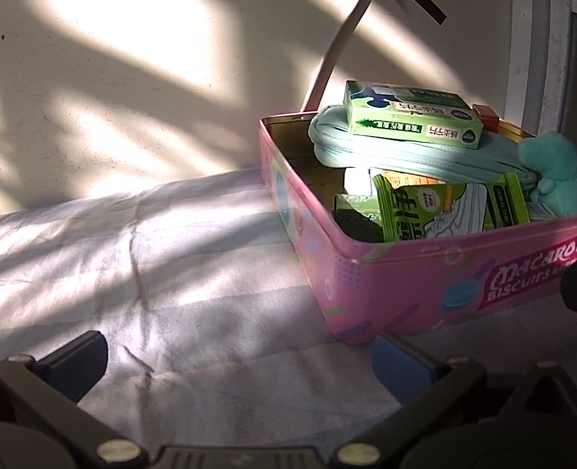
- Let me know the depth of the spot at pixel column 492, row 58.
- 21.4 in
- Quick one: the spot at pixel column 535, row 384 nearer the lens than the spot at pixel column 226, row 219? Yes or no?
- yes
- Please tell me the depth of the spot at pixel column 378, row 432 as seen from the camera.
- 2.6 in
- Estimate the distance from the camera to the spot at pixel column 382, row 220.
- 10.5 in
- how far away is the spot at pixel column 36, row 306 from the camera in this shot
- 10.7 in
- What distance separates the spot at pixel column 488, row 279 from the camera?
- 9.4 in
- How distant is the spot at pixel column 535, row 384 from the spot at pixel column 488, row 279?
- 6.9 in
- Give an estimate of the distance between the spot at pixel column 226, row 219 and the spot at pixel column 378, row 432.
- 13.1 in
